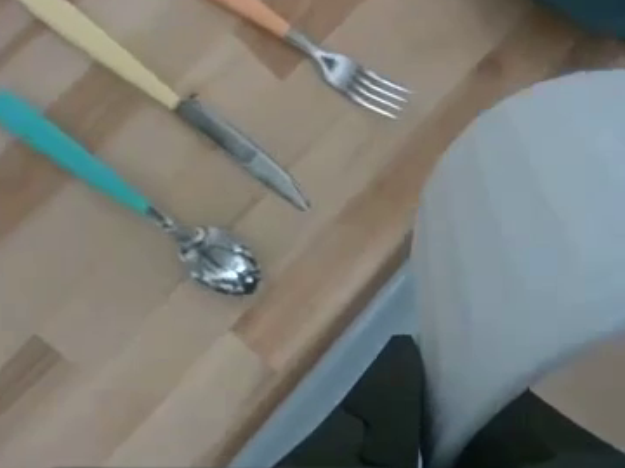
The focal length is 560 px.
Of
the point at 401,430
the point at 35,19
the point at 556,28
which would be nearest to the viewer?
the point at 401,430

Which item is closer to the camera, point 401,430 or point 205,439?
point 401,430

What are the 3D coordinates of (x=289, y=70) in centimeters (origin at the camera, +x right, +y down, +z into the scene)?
(-1.5, -11.0, 39.1)

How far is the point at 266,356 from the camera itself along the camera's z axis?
38.3cm

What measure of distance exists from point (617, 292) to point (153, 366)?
0.347 m

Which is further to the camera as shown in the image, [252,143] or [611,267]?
[252,143]

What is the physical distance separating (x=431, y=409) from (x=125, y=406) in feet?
1.079

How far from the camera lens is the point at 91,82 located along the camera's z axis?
1.232ft

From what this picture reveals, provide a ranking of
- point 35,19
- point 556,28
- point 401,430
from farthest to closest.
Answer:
point 556,28 → point 35,19 → point 401,430

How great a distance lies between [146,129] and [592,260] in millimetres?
345

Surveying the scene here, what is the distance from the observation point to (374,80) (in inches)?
15.61

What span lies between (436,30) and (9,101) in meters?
0.281

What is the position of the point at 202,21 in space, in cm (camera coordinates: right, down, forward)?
(-7.1, -13.9, 38.5)

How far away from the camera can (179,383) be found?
37.6cm

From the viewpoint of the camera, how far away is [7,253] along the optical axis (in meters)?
0.367

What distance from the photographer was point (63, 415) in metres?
0.367

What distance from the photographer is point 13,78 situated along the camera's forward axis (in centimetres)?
37.0

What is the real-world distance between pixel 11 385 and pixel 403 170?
289mm

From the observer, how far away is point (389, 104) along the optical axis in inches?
15.67

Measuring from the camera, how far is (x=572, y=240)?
0.258 feet

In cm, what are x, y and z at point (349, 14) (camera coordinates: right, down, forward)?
(2.7, -15.1, 39.7)

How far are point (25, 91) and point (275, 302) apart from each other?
0.669ft
